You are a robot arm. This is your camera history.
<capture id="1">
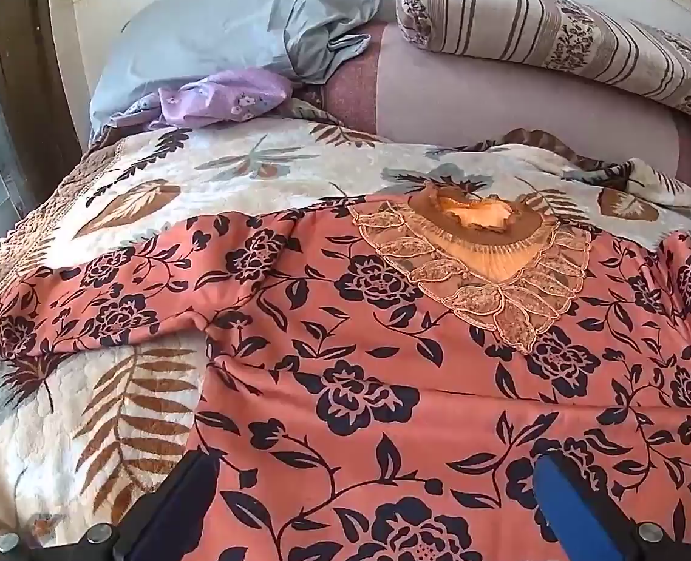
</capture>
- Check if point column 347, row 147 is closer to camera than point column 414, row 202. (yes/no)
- No
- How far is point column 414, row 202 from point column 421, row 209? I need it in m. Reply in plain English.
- The distance from point column 414, row 202 to point column 421, row 209 is 0.013 m.
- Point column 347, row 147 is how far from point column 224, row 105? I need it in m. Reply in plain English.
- As the crow flies, point column 224, row 105 to point column 347, row 147 is 0.214 m.
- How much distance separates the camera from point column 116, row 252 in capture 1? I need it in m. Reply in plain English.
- Point column 116, row 252 in capture 1 appears at a camera distance of 0.369 m.
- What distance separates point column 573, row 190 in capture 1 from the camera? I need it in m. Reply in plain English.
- The range from the camera to point column 573, row 190 in capture 1 is 0.490 m.
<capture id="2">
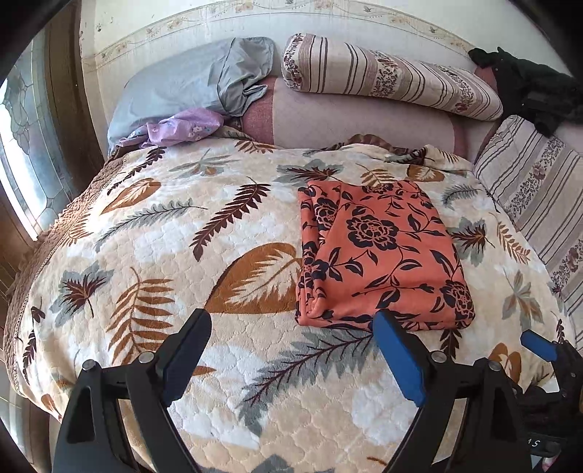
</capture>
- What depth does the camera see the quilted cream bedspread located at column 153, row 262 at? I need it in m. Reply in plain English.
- Along the camera's viewing axis, the quilted cream bedspread located at column 153, row 262 is 0.285 m out.
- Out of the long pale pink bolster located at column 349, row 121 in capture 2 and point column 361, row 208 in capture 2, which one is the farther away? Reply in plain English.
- Of the long pale pink bolster located at column 349, row 121 in capture 2 and point column 361, row 208 in capture 2, the more remote from the camera is the long pale pink bolster located at column 349, row 121 in capture 2.
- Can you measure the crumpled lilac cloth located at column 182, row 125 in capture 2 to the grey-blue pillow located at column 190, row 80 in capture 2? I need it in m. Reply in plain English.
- The distance of the crumpled lilac cloth located at column 182, row 125 in capture 2 from the grey-blue pillow located at column 190, row 80 in capture 2 is about 0.199 m.
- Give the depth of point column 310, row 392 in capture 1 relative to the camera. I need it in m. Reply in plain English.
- The depth of point column 310, row 392 in capture 1 is 0.228 m.
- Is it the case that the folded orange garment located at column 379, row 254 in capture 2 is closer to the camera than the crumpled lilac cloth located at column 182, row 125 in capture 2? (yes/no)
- Yes
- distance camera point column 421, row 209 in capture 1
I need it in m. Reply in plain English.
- Point column 421, row 209 in capture 1 sits 0.400 m from the camera.
